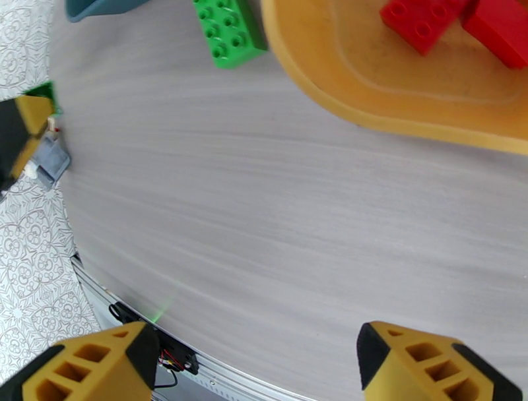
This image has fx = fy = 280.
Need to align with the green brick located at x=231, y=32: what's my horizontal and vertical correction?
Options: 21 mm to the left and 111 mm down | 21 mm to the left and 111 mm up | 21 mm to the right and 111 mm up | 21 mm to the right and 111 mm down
21 mm to the left and 111 mm up

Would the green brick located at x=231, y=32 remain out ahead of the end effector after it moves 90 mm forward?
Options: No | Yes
Yes

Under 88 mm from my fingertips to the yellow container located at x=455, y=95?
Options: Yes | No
No

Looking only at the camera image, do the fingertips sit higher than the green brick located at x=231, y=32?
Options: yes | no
no

